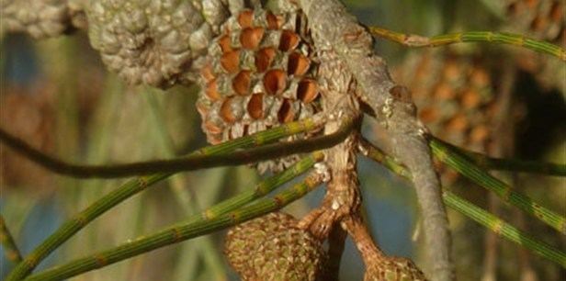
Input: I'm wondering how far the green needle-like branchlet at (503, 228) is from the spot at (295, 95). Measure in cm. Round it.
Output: 4 cm
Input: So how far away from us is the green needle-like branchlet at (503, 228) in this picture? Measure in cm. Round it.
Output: 26 cm
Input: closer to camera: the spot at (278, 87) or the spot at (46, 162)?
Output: the spot at (46, 162)
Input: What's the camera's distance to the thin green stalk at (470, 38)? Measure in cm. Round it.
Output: 28 cm
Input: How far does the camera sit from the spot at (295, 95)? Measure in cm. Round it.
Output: 28 cm
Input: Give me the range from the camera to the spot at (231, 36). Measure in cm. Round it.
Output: 29 cm
